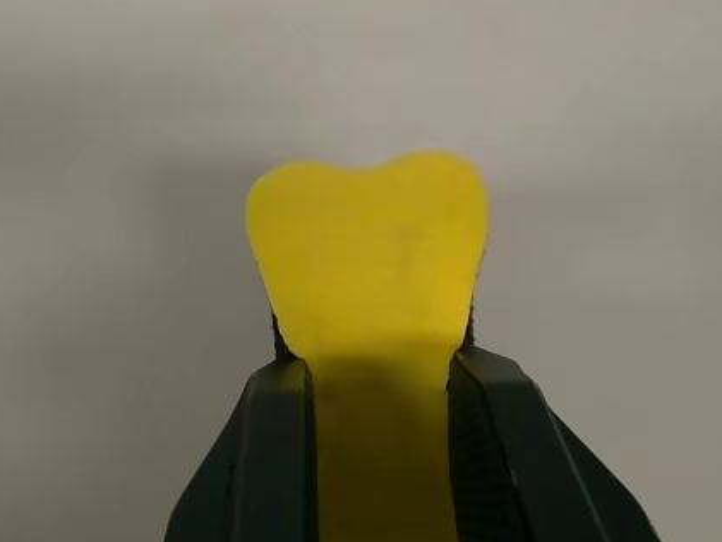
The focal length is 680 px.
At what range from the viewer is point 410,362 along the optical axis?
9.4 cm

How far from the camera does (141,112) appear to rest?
173mm

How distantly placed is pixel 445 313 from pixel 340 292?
0.015 m

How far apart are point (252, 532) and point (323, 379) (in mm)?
33

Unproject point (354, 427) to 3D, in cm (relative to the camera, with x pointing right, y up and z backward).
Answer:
(-0.1, -2.1, -9.2)

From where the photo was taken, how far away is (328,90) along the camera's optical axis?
0.601 feet

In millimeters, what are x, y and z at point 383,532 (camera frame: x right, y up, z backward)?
(3, -35, -89)

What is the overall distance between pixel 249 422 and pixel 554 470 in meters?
0.032

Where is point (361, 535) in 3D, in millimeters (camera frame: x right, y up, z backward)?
(0, -35, -88)

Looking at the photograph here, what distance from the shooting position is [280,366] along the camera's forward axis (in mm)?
89

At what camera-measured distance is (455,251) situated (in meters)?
0.099

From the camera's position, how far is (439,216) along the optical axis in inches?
3.97

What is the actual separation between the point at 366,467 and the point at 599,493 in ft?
0.109

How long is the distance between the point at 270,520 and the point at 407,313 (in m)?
0.040

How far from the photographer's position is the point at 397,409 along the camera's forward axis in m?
0.093

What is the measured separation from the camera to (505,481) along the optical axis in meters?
0.069

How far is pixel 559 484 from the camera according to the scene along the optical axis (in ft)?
0.219
